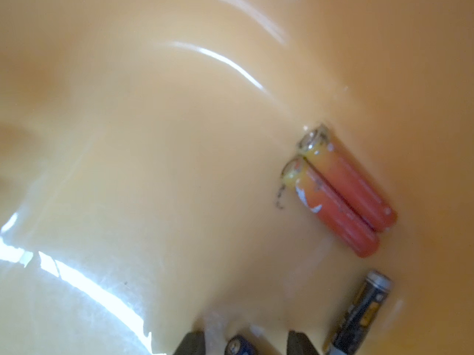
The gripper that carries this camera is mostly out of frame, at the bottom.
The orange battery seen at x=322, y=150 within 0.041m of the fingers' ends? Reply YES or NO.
NO
